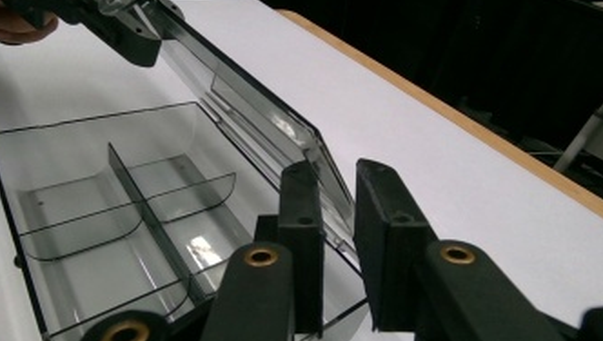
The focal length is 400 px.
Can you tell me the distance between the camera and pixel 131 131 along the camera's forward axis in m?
0.257

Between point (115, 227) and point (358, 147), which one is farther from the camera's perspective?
point (358, 147)

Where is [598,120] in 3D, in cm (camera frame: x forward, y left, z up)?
(138.2, -105.2, 17.7)

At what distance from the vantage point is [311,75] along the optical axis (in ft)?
1.519

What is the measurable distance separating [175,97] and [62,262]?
0.195 metres

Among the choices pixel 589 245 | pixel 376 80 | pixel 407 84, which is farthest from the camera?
pixel 407 84

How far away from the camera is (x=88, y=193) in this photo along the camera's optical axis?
0.249 meters

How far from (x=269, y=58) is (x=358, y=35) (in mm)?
1217

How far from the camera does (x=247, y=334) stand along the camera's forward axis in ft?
0.171

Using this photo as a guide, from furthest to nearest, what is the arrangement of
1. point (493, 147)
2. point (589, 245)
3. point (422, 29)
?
point (422, 29)
point (493, 147)
point (589, 245)

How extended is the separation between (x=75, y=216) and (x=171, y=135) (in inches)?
3.18

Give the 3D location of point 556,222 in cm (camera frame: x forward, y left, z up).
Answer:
(33.9, -22.0, -4.5)

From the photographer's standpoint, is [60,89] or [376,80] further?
[376,80]

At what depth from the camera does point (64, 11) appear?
199 mm

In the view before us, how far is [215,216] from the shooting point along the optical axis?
10.08 inches

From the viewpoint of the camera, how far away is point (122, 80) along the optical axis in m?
0.367

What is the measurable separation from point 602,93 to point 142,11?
1862 millimetres

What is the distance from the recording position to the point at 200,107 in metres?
0.271

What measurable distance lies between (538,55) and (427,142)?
158.5 centimetres

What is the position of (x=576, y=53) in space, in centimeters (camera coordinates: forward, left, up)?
(155.0, -109.5, 46.7)

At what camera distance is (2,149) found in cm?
21.4

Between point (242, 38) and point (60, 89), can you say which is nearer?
point (60, 89)

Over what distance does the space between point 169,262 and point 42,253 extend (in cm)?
6.2
